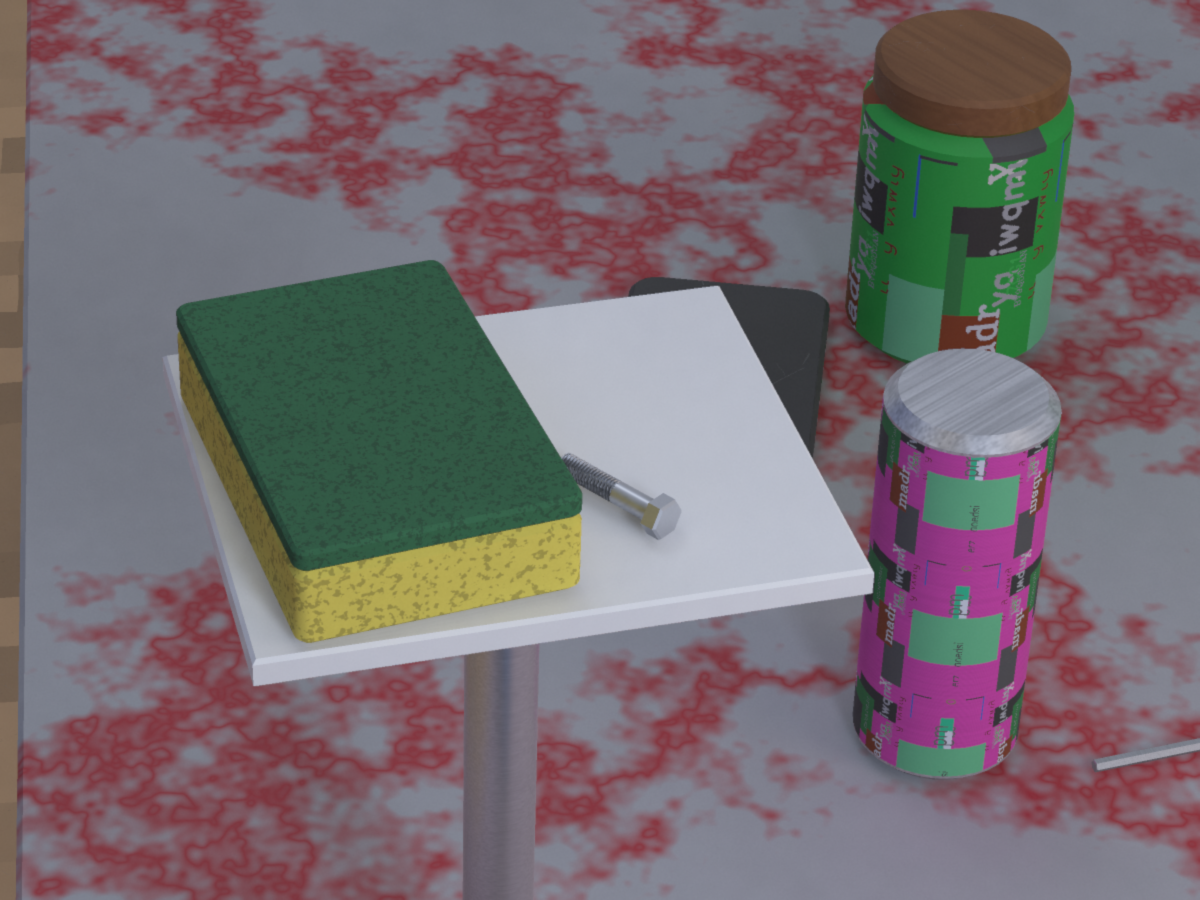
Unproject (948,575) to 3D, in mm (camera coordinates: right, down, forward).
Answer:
(105, 38, 1007)

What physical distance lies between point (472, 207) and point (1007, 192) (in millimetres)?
236

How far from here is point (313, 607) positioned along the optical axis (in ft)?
2.491

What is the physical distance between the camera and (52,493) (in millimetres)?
1168

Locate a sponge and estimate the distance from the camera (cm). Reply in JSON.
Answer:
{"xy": [377, 450], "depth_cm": 78.2}

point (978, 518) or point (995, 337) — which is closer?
point (978, 518)

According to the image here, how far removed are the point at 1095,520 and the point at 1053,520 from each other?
0.58 inches

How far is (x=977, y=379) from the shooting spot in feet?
3.295

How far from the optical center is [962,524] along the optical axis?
3.265 ft

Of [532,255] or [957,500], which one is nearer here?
[957,500]

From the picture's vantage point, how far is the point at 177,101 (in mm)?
1386

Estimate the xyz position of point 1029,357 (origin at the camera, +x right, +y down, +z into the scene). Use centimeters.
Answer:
(16.0, -3.4, 125.3)

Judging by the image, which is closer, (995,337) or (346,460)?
(346,460)

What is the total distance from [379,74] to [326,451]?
2.128 feet

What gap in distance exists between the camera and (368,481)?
77.2cm

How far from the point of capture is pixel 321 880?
1.015 metres

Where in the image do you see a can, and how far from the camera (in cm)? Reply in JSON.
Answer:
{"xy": [954, 561], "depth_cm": 100.4}

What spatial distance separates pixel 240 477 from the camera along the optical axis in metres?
0.790

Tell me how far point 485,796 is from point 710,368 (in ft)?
0.419
